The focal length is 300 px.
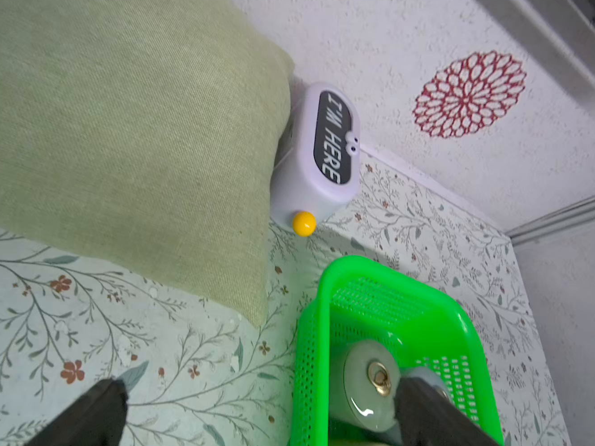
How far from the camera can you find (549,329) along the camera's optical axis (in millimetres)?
785

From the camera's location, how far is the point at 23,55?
0.20 meters

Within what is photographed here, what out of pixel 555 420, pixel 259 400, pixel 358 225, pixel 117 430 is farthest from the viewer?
pixel 555 420

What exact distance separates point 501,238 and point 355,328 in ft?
1.82

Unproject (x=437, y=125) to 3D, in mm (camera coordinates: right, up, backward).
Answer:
(262, 175, -600)

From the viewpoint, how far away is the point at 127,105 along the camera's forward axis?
0.745 ft

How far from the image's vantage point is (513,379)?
58.4cm

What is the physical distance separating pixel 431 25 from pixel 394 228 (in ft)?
0.98

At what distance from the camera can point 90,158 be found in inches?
8.16

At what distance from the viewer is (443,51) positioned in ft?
1.61

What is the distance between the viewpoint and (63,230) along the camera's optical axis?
20.2cm

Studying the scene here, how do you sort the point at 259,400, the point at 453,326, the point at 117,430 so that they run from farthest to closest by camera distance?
the point at 453,326 → the point at 259,400 → the point at 117,430

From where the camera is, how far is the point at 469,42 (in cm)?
47.8

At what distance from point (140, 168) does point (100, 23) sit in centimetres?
12.1

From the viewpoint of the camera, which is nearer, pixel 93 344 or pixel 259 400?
pixel 93 344

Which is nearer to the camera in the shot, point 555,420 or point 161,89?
point 161,89

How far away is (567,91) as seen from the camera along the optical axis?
536 millimetres

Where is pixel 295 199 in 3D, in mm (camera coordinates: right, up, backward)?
(-6, 27, -372)

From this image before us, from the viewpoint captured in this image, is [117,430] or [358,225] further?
[358,225]

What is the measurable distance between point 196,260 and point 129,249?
0.05 metres

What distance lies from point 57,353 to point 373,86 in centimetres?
55.7

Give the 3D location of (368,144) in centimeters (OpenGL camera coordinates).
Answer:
(14.2, 15.0, -63.1)

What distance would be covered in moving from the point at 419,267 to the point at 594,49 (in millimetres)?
387
